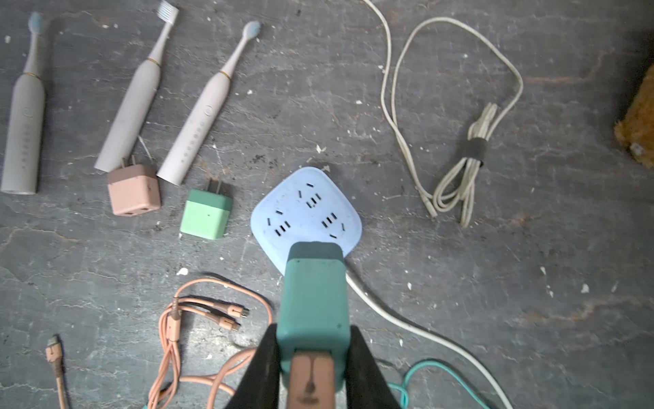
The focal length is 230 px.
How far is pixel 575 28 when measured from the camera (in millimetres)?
296

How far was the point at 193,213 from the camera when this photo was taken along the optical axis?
0.785 ft

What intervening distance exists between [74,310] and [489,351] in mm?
457

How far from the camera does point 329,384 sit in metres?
0.065

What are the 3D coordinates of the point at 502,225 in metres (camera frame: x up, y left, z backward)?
(-0.022, -0.216, -0.263)

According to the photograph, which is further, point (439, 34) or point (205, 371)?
point (439, 34)

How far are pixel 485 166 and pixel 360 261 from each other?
0.184 metres

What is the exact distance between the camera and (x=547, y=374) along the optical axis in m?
0.243

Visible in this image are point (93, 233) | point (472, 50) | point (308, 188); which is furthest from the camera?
point (472, 50)

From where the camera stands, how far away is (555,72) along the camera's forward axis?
0.288 metres

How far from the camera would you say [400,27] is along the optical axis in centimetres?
29.6

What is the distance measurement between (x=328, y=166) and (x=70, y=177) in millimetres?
309

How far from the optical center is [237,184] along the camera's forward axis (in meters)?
0.270

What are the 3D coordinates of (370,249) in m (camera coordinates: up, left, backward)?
(-0.047, -0.062, -0.260)

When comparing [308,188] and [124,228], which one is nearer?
[308,188]

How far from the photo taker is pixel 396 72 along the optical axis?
286 mm

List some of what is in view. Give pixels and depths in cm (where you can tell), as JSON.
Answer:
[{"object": "teal adapter", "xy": [313, 290], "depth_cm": 9.3}, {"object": "white cable", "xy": [469, 177]}, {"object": "blue power strip", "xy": [307, 208], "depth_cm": 23.5}]

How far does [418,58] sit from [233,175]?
0.881 ft
